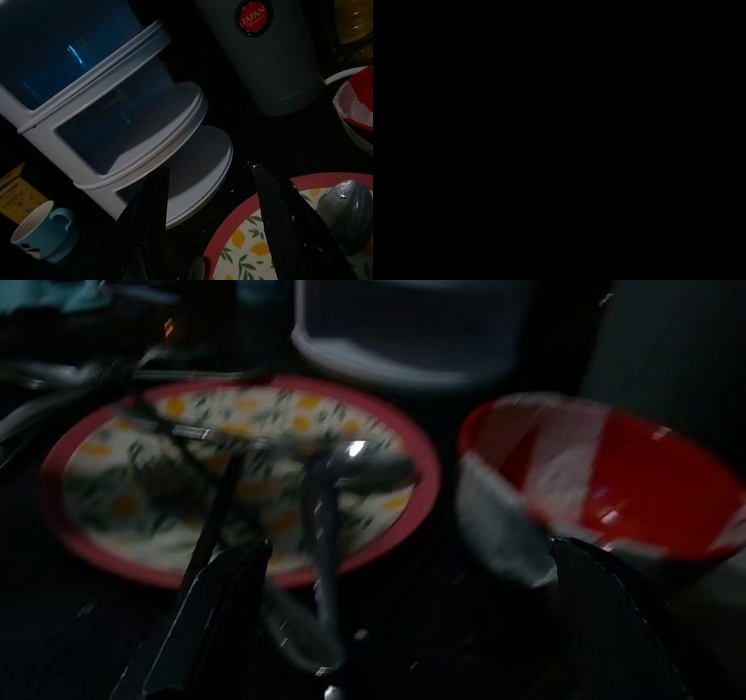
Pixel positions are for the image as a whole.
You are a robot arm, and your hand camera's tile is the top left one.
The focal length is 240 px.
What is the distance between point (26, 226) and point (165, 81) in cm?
35.7

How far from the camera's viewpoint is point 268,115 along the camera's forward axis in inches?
15.77

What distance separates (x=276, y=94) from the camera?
1.195ft

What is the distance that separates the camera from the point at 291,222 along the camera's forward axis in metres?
0.07

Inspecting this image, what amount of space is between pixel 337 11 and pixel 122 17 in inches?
13.31

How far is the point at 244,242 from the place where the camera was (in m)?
0.23

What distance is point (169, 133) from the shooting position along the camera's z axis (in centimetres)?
27.7

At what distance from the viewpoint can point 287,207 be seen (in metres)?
0.07

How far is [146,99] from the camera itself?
1.437ft

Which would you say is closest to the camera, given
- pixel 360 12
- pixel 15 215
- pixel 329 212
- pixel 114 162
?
pixel 329 212

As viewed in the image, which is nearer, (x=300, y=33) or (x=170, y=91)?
(x=300, y=33)

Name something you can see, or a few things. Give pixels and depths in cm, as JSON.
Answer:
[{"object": "blue cup", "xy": [41, 233], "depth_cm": 38.1}, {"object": "spoon bowl", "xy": [343, 207], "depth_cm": 18.8}, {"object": "grey flask", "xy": [274, 58], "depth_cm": 33.1}]

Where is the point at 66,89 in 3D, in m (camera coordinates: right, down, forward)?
(-0.121, -0.048, 0.231)

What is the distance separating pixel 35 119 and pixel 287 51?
32.2cm

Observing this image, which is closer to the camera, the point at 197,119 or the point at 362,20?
the point at 197,119

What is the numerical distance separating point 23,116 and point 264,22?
1.001ft

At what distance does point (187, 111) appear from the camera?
0.30 meters

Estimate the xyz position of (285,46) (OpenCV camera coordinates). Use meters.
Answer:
(0.131, -0.126, 0.322)
